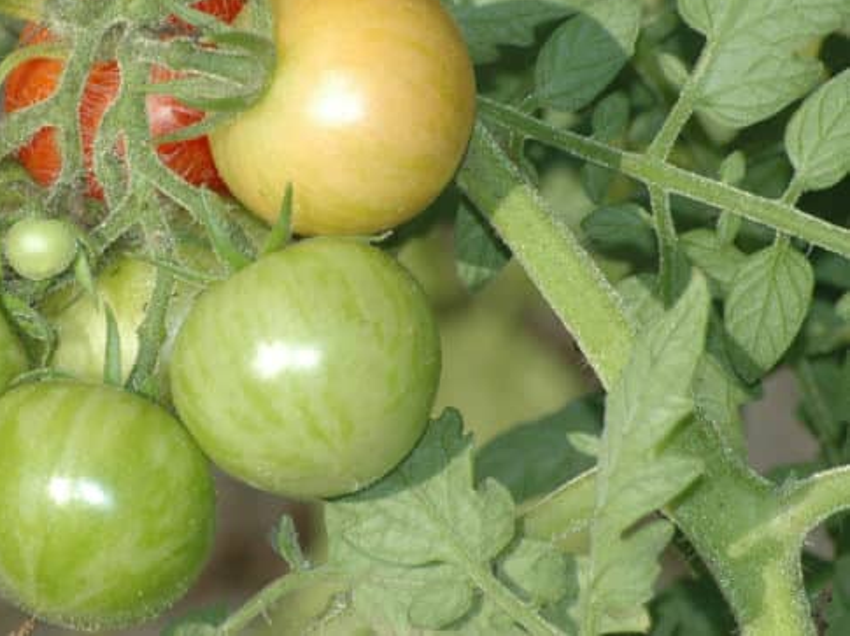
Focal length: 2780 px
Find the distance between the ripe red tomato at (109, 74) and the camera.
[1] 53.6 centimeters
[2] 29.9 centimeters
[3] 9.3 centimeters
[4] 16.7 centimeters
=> 1
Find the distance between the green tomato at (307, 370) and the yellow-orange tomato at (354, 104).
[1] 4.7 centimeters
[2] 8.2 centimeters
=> 1
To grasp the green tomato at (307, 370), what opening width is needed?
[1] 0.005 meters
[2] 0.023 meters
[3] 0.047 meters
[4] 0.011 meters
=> 3
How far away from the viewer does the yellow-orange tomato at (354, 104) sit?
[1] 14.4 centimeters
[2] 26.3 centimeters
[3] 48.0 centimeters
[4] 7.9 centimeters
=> 3
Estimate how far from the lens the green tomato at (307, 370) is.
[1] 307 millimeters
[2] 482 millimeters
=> 2
